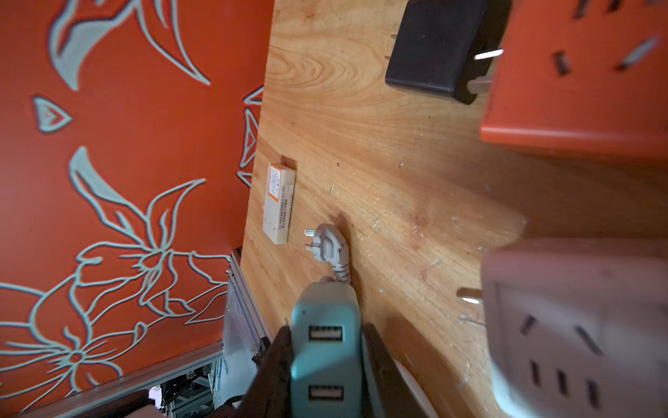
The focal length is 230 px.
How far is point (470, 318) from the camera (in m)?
0.144
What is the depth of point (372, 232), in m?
0.206
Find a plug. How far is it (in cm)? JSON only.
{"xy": [330, 250], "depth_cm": 22.1}
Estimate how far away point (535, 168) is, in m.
0.118
